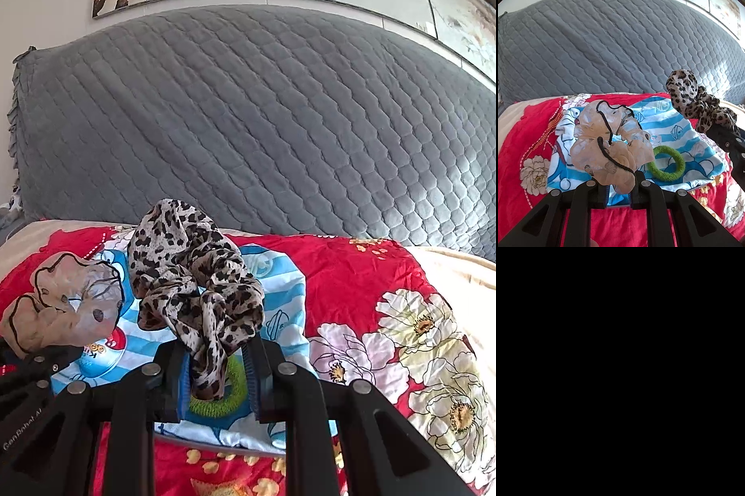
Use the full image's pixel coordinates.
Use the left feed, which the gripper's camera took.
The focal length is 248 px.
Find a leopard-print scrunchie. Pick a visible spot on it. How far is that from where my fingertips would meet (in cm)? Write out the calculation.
Where the fingertips would meet: pixel (222, 325), depth ≈ 12.9 cm
Leopard-print scrunchie: pixel (194, 281), depth ≈ 11.1 cm
Forward = object depth - fingertip depth = 11.1 - 12.9 = -1.8 cm
Right of the fingertips ≈ -1.3 cm
Down from the fingertips ≈ -2.5 cm
Straight-line distance = √(forward² + right² + down²) = √((-1.8)² + (-1.3)² + (-2.5)²) = 3.3 cm
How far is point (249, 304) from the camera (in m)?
0.10
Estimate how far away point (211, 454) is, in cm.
17.1
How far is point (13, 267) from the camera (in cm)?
40.2
